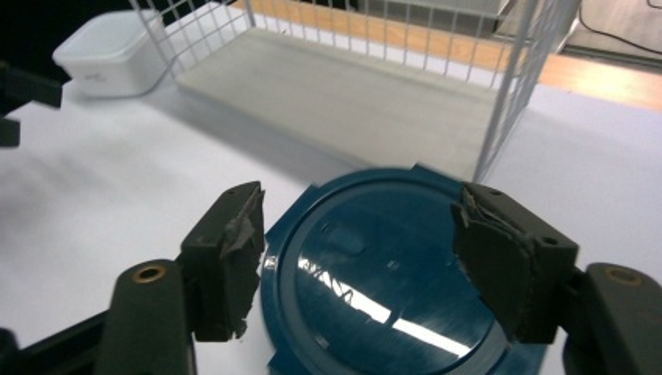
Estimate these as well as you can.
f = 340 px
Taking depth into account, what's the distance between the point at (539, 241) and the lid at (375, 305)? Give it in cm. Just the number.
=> 11.6
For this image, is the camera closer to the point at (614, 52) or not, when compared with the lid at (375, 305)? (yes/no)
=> no
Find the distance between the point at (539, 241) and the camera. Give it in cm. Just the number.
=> 6.9
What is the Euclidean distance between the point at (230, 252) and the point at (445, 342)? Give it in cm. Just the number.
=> 12.7
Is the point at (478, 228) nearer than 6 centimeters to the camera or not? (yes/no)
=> no
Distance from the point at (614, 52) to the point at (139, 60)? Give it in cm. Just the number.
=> 172.4
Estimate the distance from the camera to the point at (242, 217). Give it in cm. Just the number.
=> 8.5
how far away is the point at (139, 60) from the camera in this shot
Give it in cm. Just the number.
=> 42.8
